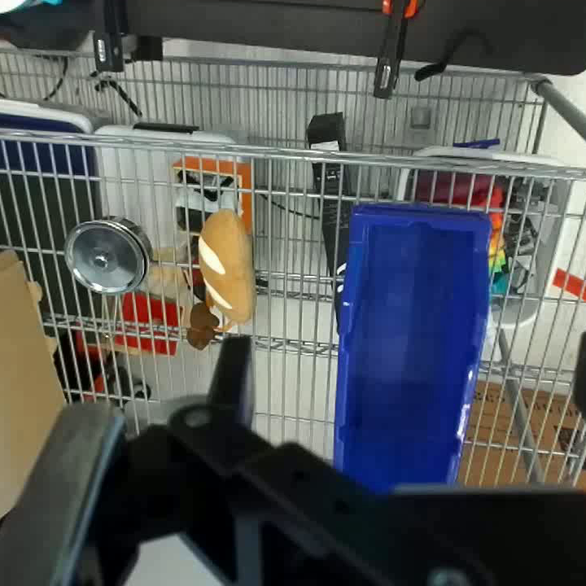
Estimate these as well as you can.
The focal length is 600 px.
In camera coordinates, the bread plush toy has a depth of 65.2 centimetres.
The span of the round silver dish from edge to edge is 10.4 centimetres.
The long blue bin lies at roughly 71.1 centimetres from the camera.
